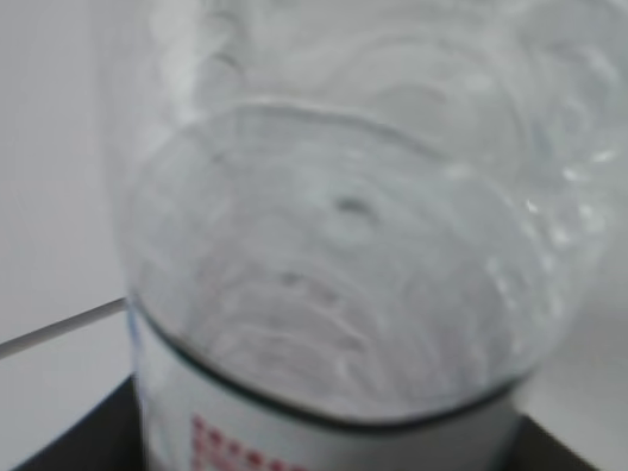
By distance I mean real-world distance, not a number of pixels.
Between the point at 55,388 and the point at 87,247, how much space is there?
0.075 m

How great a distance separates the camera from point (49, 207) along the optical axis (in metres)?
0.304

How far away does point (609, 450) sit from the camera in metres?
0.216

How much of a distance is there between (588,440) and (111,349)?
24.0cm

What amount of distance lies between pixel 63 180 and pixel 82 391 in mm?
115

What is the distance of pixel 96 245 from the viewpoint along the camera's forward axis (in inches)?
12.59

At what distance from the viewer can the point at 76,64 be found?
312mm

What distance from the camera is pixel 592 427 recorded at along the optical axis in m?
0.219

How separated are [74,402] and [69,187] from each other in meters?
0.116

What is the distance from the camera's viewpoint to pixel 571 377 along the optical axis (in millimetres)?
219

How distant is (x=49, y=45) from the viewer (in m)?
0.303

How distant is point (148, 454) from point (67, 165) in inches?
10.01

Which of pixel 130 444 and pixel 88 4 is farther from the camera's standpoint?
pixel 88 4

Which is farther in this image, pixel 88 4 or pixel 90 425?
pixel 88 4

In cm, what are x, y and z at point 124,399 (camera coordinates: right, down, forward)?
(-3.0, 2.6, 9.3)

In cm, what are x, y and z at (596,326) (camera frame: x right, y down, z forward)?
(9.7, 3.1, 20.6)

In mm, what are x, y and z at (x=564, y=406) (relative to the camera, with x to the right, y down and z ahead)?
(93, 64, 225)

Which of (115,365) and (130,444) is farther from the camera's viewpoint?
(115,365)

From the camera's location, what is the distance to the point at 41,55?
0.301 meters

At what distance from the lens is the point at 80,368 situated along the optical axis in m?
0.318
